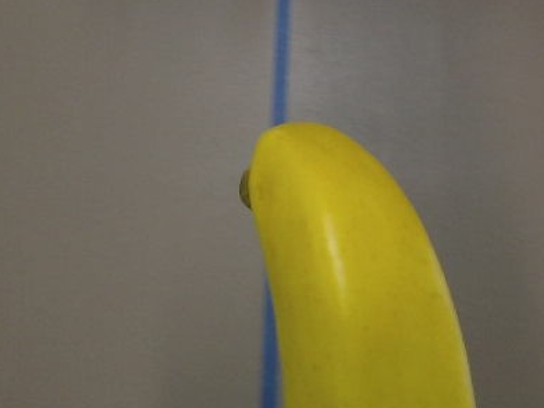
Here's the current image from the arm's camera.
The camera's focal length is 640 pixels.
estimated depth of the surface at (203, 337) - 15.4 in
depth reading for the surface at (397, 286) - 4.6 in
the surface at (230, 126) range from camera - 17.4 in
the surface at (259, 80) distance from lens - 17.9 in
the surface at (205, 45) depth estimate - 18.5 in
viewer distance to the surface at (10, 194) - 17.3 in
